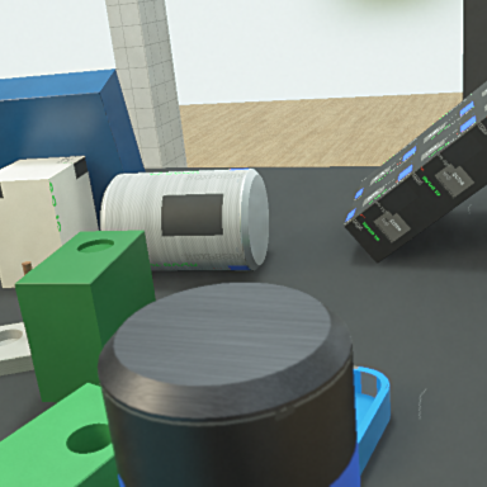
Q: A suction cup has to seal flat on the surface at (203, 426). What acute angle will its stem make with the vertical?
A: 88 degrees
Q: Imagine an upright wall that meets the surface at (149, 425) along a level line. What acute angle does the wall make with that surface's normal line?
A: 90 degrees
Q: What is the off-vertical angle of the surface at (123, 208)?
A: 35 degrees
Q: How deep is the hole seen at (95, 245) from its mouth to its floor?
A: 0.3 cm
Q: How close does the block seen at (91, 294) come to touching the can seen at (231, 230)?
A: 7.2 cm
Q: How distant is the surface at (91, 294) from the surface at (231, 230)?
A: 15.4 cm
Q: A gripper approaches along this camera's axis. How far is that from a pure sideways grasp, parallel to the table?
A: 20 degrees
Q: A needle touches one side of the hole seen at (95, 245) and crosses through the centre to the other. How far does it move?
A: 2.1 cm
